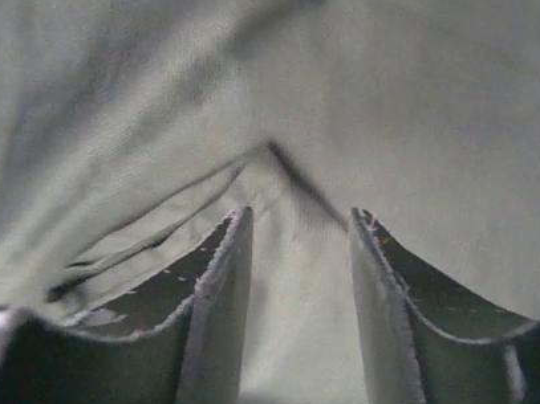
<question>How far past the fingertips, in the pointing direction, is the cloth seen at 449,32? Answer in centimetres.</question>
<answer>~4.8 cm</answer>
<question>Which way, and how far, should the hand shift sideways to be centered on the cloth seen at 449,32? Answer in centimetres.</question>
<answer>right: 4.6 cm</answer>
